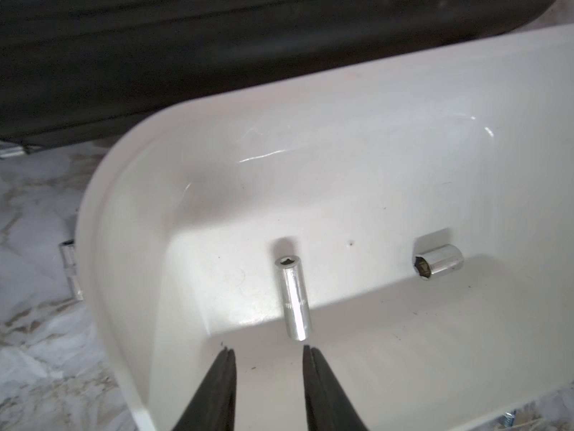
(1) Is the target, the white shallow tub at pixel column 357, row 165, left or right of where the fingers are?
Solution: Right, that's it.
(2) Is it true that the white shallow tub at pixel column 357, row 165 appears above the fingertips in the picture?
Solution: Yes.
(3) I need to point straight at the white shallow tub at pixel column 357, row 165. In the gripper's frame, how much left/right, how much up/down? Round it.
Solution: It's 5 centimeters to the right and 5 centimeters up.
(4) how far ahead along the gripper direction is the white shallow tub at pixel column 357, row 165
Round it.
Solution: That'd be 9 centimeters.
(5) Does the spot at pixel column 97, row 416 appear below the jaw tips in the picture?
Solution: Yes.
